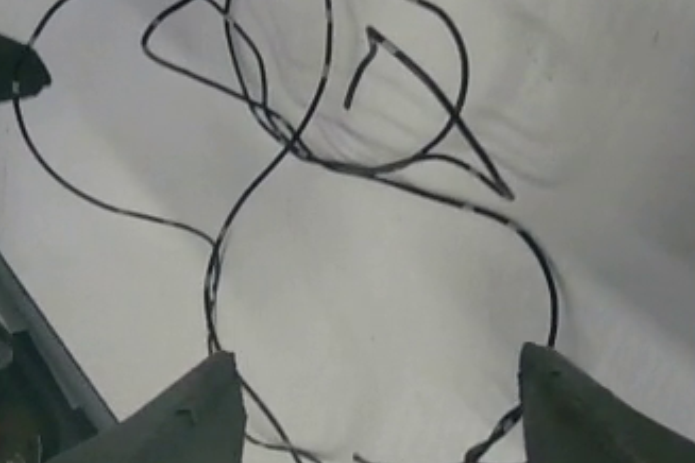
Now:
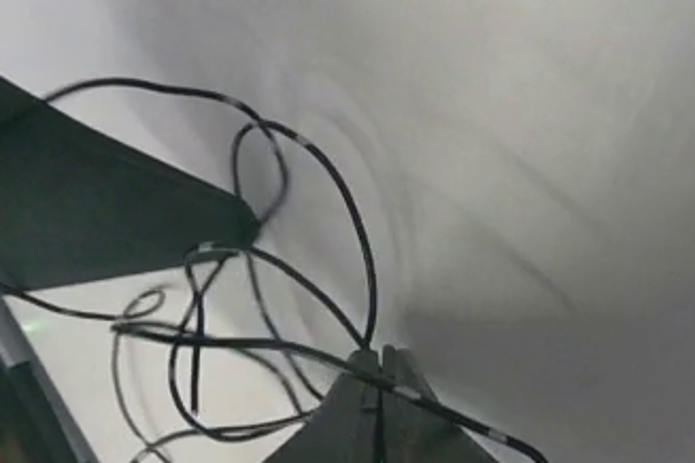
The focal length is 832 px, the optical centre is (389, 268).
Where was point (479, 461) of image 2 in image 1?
on the gripper
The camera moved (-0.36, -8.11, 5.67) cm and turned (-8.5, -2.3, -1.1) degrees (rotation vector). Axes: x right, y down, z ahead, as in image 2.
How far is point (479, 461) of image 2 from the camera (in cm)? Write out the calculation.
In image 1: it moves with the camera, so can't triangulate
Depth by eye ≈ 9.3 cm
